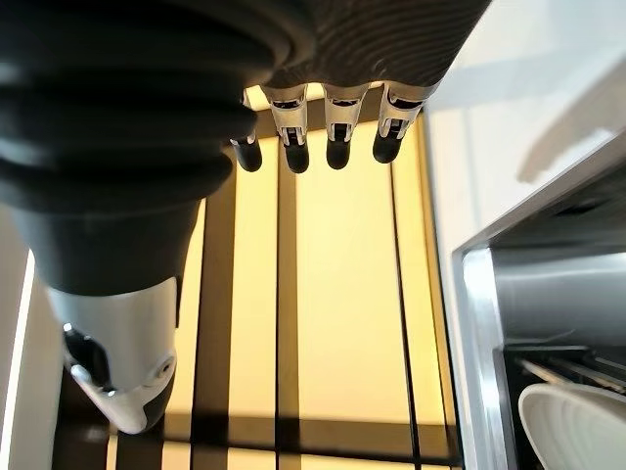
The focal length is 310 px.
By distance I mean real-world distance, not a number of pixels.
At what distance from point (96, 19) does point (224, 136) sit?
29 mm

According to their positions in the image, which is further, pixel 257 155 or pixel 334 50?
pixel 257 155

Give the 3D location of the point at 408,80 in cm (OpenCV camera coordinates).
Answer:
(3.2, -4.8, 8.9)

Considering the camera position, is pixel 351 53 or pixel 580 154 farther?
pixel 580 154

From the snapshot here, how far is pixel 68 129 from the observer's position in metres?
0.05

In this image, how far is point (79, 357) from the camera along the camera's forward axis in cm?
7.4

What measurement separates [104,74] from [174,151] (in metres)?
0.02

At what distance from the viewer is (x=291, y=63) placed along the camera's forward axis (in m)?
0.08

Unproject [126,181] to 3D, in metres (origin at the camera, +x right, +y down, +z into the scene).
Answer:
(-0.032, -0.013, 0.059)

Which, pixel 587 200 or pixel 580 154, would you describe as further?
pixel 587 200

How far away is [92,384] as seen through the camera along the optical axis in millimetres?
77

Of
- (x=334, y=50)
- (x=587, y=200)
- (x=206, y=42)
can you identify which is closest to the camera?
(x=206, y=42)

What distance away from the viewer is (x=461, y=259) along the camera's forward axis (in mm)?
432

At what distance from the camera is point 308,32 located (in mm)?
66

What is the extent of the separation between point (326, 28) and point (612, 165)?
0.552 feet

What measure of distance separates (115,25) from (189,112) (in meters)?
0.02

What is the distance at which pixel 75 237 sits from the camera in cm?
5.9

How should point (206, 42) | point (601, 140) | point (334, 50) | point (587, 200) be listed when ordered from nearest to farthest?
point (206, 42) < point (334, 50) < point (601, 140) < point (587, 200)

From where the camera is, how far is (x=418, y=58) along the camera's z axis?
0.08m

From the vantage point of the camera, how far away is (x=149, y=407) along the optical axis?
0.291ft

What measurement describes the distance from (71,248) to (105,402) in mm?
45

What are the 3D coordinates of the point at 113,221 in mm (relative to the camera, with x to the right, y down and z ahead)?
(-36, -6, 61)

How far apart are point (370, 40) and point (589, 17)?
141 millimetres
